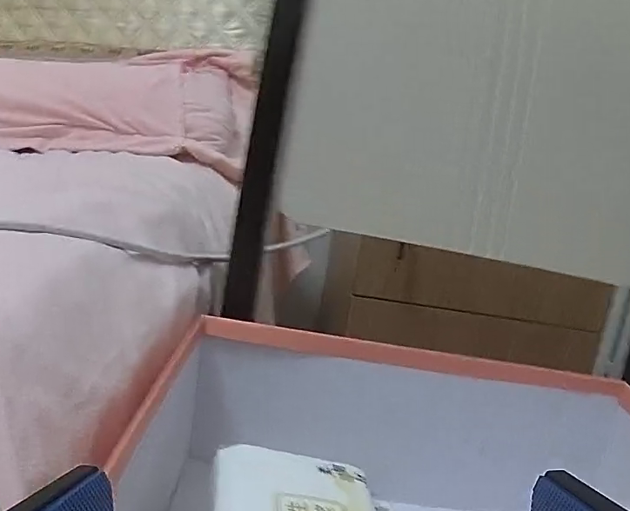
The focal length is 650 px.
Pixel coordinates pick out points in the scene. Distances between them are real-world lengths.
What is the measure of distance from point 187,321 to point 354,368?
0.112m

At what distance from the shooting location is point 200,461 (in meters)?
0.430

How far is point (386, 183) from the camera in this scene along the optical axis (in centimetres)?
44.8

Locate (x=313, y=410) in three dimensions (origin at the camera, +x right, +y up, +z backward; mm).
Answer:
(-1, -103, -426)

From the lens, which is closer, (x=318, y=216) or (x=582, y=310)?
(x=318, y=216)

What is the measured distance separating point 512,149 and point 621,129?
0.089 meters

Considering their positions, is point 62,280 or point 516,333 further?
point 516,333

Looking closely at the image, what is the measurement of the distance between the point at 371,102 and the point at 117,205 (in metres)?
0.189

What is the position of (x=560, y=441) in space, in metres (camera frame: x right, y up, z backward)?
(0.174, -0.128, -0.423)

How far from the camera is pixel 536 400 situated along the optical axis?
0.420 m

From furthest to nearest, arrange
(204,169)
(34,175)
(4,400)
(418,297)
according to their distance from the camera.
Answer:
1. (418,297)
2. (204,169)
3. (34,175)
4. (4,400)

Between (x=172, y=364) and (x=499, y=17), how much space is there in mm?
324

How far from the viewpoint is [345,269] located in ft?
3.068

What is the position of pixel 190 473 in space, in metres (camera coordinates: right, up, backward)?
(-0.084, -0.144, -0.412)

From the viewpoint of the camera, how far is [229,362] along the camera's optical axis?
42.0cm

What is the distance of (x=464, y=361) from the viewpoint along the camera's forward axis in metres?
0.419

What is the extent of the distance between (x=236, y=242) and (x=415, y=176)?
5.17 inches

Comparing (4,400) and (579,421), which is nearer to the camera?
(4,400)

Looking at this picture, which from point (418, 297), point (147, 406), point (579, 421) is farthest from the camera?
point (418, 297)

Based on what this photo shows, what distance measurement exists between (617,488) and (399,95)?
312 millimetres

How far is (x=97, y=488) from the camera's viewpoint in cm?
12.3

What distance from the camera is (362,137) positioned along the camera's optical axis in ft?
1.461

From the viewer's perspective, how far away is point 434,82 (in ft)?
1.442
